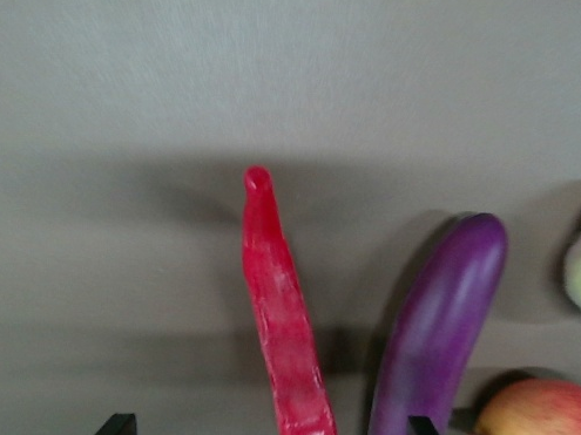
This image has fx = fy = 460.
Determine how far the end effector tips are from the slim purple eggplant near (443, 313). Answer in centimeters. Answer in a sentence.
The gap from the gripper tips to the slim purple eggplant near (443, 313) is around 9 cm.
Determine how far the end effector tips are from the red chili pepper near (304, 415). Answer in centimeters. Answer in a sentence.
The gap from the gripper tips to the red chili pepper near (304, 415) is around 7 cm.
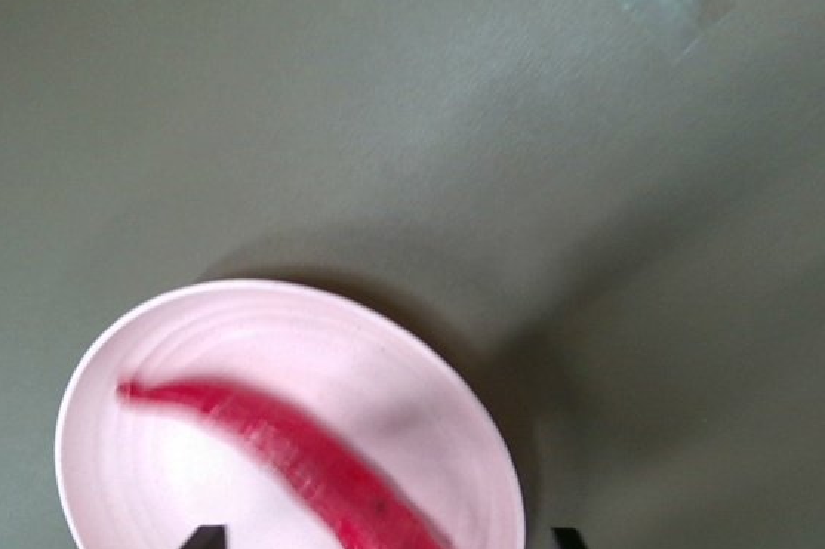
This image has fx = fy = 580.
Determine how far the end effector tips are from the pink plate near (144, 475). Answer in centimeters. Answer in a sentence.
The gap from the gripper tips to the pink plate near (144, 475) is around 15 cm.
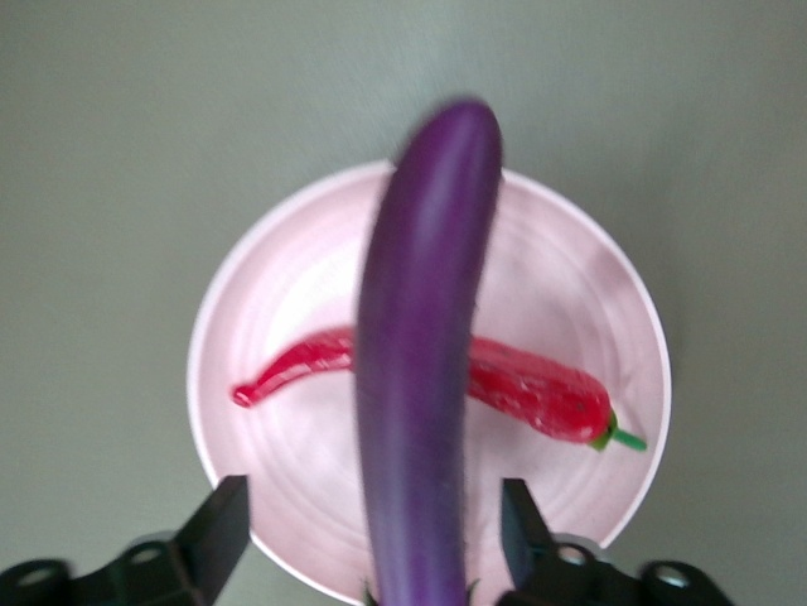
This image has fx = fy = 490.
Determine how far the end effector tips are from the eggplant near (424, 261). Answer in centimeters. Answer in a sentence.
The gap from the gripper tips to the eggplant near (424, 261) is around 8 cm.
